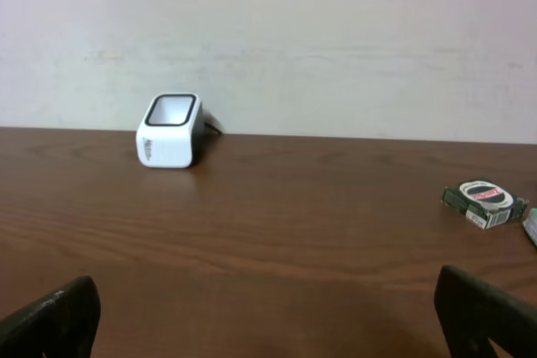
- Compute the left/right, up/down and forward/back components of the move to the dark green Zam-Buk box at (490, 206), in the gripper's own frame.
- Right: 26.2 centimeters, down: 11.1 centimeters, forward: 26.0 centimeters.
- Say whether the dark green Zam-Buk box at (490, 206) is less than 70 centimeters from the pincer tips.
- Yes.
